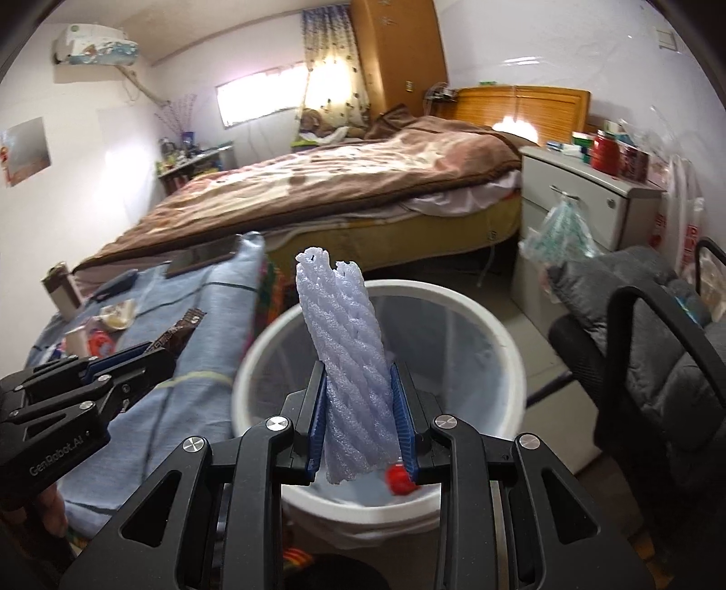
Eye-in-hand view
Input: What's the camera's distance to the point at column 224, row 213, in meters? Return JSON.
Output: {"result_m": 0.877}
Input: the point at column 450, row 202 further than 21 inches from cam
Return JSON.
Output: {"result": true}
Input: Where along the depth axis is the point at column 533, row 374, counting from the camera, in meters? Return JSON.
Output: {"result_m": 0.701}
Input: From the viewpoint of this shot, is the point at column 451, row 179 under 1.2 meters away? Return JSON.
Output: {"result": true}
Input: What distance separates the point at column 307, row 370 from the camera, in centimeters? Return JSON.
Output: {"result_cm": 30.5}
